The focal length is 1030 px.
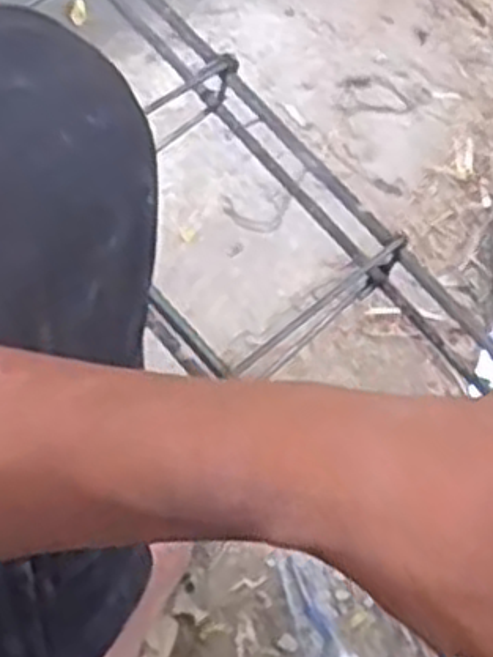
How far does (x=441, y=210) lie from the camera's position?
34.10 inches

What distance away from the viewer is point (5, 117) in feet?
1.169

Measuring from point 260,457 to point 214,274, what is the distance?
586mm

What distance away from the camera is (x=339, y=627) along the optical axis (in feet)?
2.552

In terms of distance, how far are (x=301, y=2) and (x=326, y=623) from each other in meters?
0.532

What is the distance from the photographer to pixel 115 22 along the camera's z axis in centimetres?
93.7

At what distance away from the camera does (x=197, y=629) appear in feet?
2.541

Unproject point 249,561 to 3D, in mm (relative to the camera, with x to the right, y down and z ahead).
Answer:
(3, 173, 789)

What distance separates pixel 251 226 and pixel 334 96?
0.458ft

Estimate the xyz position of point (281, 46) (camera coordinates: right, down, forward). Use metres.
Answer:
(0.031, -0.253, 0.905)

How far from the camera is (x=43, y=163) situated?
36.1cm

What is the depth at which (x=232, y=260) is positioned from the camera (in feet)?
2.821

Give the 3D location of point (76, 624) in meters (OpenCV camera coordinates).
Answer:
(-0.090, 0.157, 0.573)

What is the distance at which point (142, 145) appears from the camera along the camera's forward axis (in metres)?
0.397

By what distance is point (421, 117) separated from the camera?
2.900 feet
